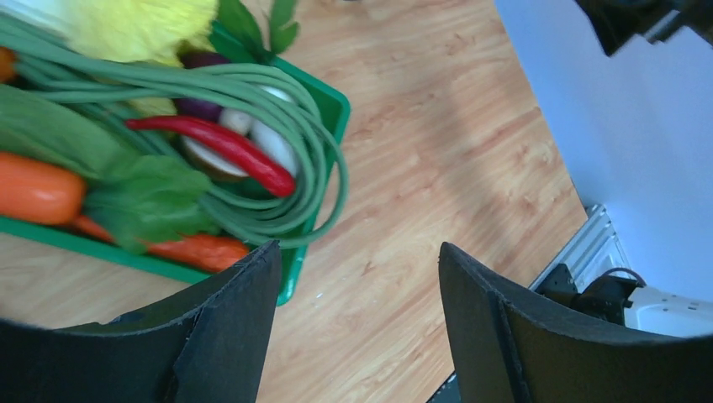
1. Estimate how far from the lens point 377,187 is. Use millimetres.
502 millimetres
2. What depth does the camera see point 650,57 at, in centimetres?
61 centimetres
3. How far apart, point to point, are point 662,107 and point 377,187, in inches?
21 inches
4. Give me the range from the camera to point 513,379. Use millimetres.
76 millimetres
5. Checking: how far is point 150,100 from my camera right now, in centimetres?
33 centimetres
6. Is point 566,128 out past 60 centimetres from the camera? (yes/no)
yes
